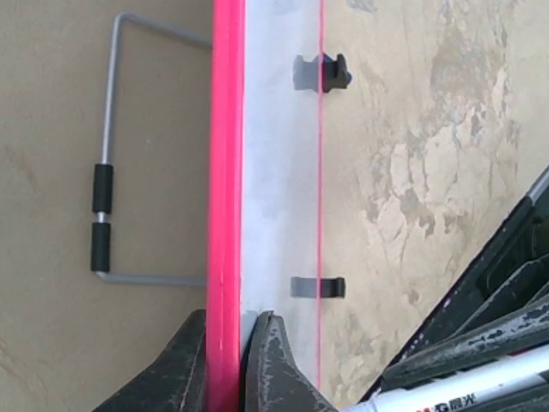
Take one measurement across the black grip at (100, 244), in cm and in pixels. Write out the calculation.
Actual size: about 2.7 cm
Opposite edges: (99, 271), (101, 222)
Apparent size = sqrt((101 - 99)^2 + (271 - 222)^2) = 49 px
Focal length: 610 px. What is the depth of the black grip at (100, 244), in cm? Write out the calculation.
Distance from the camera = focal length * actual size / apparent size = 610 * 2.7 / 49 = 33.6 cm
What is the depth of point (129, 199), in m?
0.356
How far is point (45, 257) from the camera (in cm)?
32.4
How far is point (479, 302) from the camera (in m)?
0.562
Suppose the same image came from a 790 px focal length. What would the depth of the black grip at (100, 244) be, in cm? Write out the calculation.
Distance from the camera = focal length * actual size / apparent size = 790 * 2.7 / 49 = 43.5 cm
